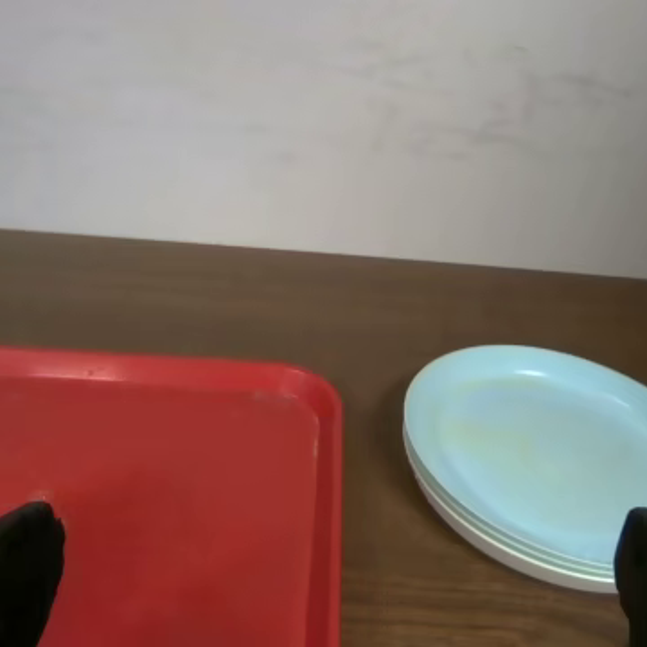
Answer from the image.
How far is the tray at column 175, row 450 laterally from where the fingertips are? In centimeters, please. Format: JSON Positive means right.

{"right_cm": -9.7}

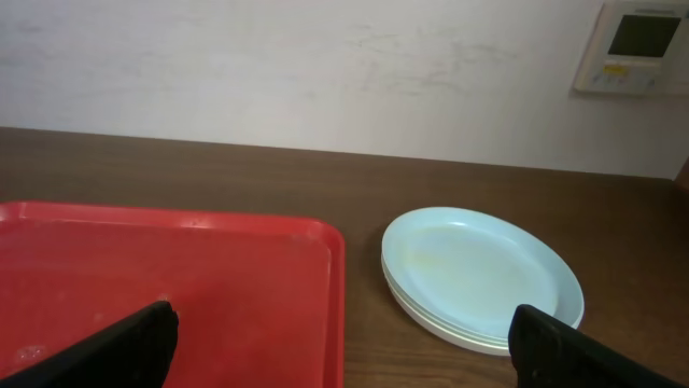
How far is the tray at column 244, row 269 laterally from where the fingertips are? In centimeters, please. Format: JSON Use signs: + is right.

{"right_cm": -9.7}

